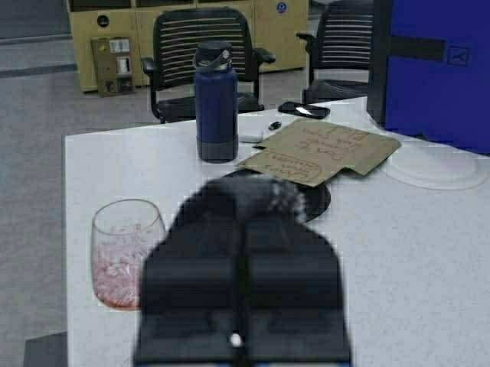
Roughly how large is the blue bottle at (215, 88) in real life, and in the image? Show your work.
Actual span ≈ 24.0 cm
Endpoints: (215, 41), (216, 162)
Apparent span = √((216 − 215)² + (162 − 41)²) = 121 px
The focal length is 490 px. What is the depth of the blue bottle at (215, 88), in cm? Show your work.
Depth = focal length × actual span ÷ apparent span = 490 × 24.0 ÷ 121 = 97.2 cm
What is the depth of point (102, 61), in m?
3.835
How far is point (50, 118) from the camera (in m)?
3.573
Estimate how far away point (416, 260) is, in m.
0.722
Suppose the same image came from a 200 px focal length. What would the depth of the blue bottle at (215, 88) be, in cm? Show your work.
Depth = focal length × actual span ÷ apparent span = 200 × 24.0 ÷ 121 = 39.7 cm
